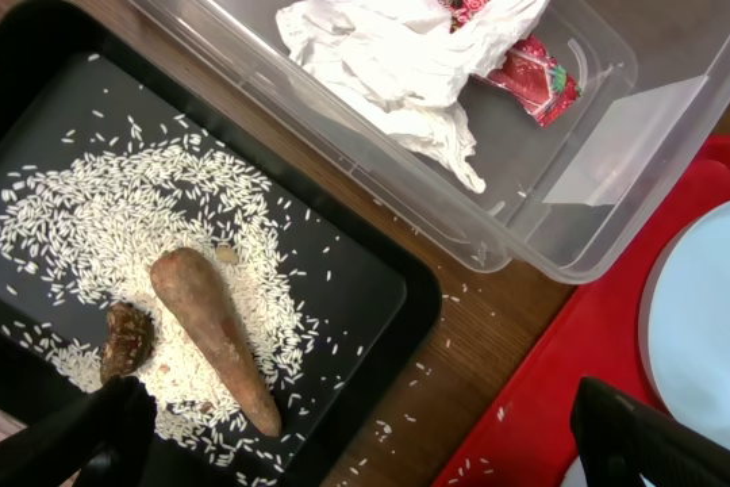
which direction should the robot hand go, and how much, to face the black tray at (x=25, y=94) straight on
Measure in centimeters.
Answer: The alignment correction needed for the black tray in the gripper frame is 19.1 centimeters left and 4.1 centimeters up.
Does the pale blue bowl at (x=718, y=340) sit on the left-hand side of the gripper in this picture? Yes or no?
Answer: No.
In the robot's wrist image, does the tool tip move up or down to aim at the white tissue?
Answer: In the camera picture, the jaws need to travel toward the white tissue by going up.
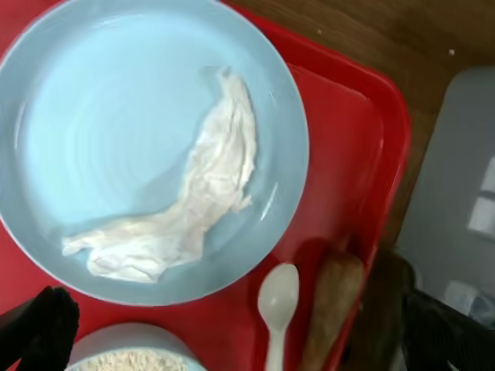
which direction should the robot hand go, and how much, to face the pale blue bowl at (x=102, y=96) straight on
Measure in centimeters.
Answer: The alignment correction needed for the pale blue bowl at (x=102, y=96) in the gripper frame is 7.7 centimeters left and 3.4 centimeters up.
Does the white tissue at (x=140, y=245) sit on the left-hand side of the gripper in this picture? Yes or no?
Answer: Yes.
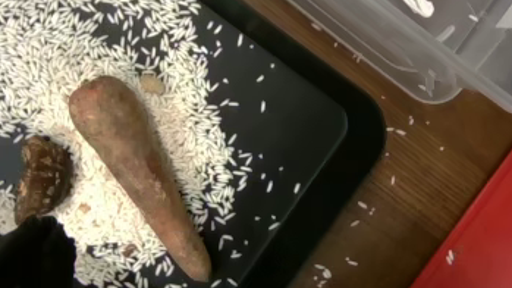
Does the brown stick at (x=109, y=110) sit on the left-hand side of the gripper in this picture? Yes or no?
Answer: Yes.
